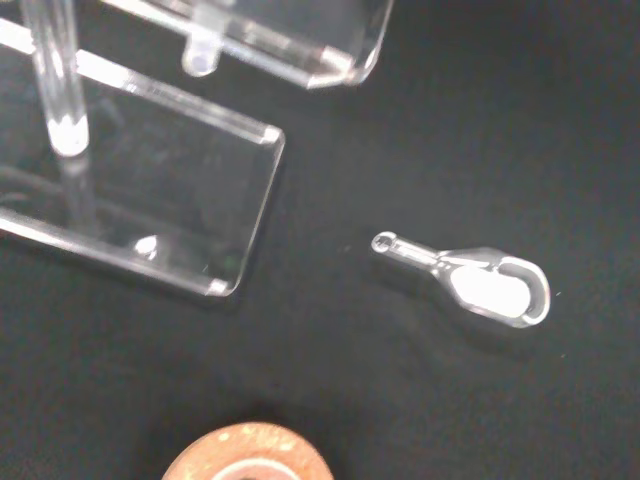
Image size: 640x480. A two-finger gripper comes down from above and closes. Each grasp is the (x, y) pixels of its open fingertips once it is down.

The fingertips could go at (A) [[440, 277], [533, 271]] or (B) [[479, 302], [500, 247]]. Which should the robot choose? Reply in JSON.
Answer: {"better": "B", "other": "slips"}

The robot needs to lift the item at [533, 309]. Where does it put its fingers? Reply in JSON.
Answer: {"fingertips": [[480, 312], [506, 243]]}

